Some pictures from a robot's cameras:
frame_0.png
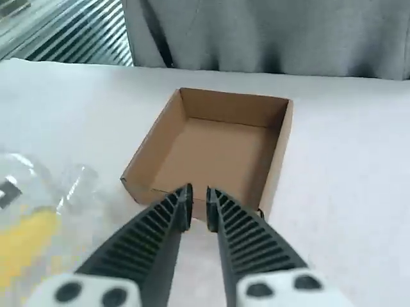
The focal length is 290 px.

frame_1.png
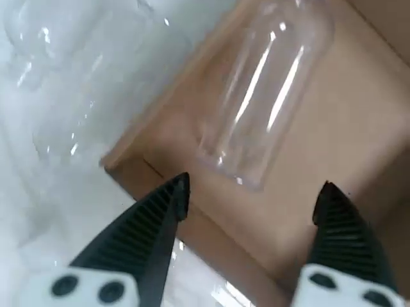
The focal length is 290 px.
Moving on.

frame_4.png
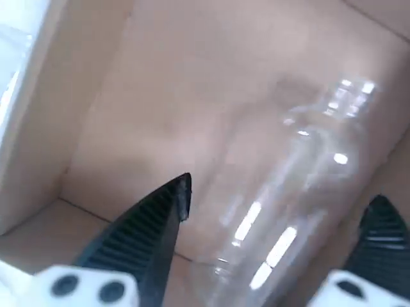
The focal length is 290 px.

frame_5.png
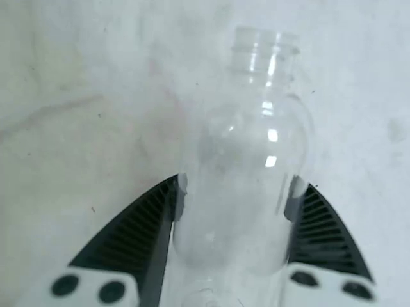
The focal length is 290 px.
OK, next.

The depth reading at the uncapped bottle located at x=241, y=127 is 126 mm.
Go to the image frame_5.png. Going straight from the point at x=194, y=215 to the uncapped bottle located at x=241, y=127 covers 46 mm.
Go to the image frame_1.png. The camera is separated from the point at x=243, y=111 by 180 mm.
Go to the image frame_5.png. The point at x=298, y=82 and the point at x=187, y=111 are 53 mm apart.
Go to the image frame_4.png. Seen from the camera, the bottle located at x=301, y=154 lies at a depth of 155 mm.
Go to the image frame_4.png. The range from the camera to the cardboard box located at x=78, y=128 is 150 mm.
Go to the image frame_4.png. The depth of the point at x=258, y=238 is 165 mm.
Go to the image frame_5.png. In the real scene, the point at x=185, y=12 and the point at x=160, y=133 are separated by 54 mm, point to point.
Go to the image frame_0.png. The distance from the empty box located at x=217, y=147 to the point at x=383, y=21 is 260 mm.
